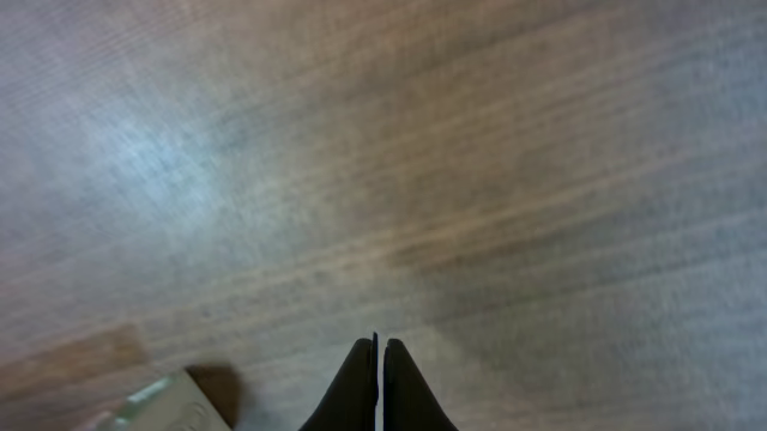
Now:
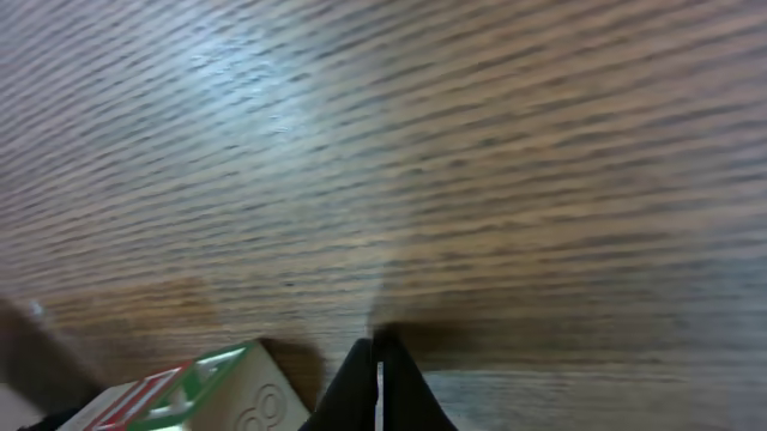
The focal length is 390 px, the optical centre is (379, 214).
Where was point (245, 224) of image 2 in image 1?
[170, 271]
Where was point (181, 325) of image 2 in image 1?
[113, 370]
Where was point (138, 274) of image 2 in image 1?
[73, 329]
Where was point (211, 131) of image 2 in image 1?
[143, 202]
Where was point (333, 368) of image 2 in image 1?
[248, 382]
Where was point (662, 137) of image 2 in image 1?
[427, 185]
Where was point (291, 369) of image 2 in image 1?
[213, 391]
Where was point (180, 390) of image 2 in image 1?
[117, 419]
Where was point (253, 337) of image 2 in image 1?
[178, 367]
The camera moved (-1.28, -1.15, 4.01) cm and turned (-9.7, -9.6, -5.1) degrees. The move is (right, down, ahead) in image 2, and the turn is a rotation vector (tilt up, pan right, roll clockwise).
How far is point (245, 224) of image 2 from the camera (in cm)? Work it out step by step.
In image 1: (170, 271)
Lens distortion: small
With the camera's turn undone = (170, 271) rotated by (9.7, 9.6, 5.1) degrees = (248, 188)
Parallax in y = 188 - 224 = -36 px
Pixels from centre = 188 - 214 = -26 px
Depth = (focal length * move down - pixels from centre * move ahead) / parallax = (390 * (-1.15) - (-26) * 4.01) / (-36) = (-448.5 - (-104.26)) / (-36) = -344.24 / (-36) = 9.6 cm
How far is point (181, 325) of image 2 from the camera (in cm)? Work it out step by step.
In image 1: (113, 370)
Lens distortion: small
With the camera's turn undone = (113, 370) rotated by (9.7, 9.6, 5.1) degrees = (201, 269)
Parallax in y = 269 - 325 = -56 px
Pixels from centre = 269 - 214 = 55 px
Depth = (focal length * move down - pixels from centre * move ahead) / parallax = (390 * (-1.15) - 55 * 4.01) / (-56) = (-448.5 - 220.55) / (-56) = -669.05 / (-56) = 11.9 cm
